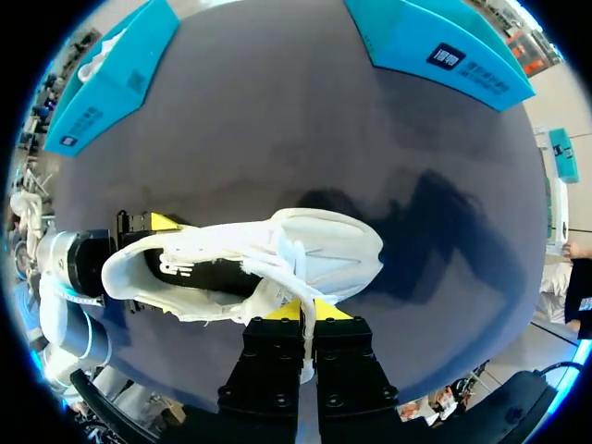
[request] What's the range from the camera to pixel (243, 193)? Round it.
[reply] 0.22 m
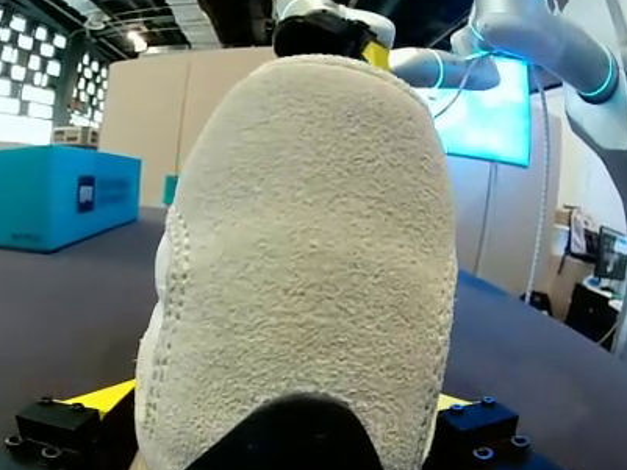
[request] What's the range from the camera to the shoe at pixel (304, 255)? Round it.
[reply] 0.05 m
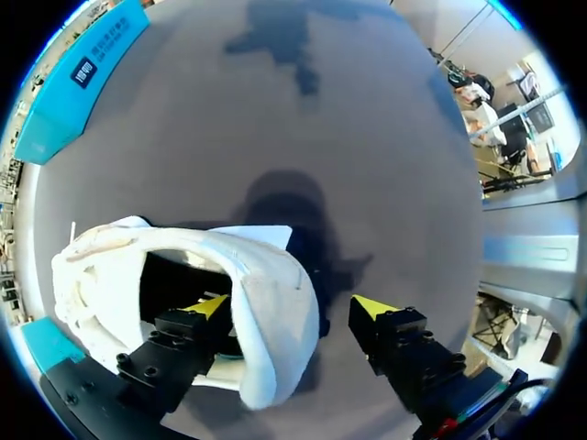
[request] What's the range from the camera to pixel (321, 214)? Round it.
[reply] 0.16 m
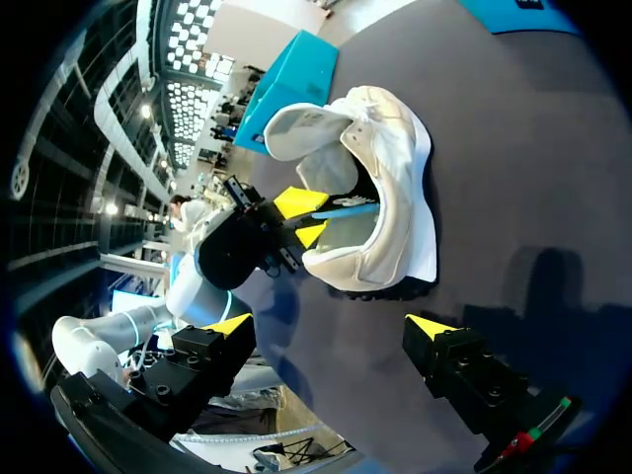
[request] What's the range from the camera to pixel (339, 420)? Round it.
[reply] 0.24 m
